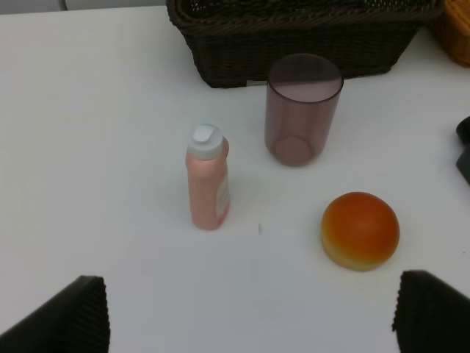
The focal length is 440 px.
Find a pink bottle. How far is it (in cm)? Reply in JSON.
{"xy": [208, 146], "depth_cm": 33.1}
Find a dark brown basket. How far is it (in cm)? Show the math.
Position in the image: (236, 38)
Edges: (187, 43), (408, 43)
Size in the image = 408 − 187 = 221 px
True size ≈ 24.7 cm
Distance = focal length × true size / size in the image = 440 × 24.7 / 221 = 49.2 cm
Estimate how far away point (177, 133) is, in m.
0.490
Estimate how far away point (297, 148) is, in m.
0.436
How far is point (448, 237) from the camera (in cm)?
42.0
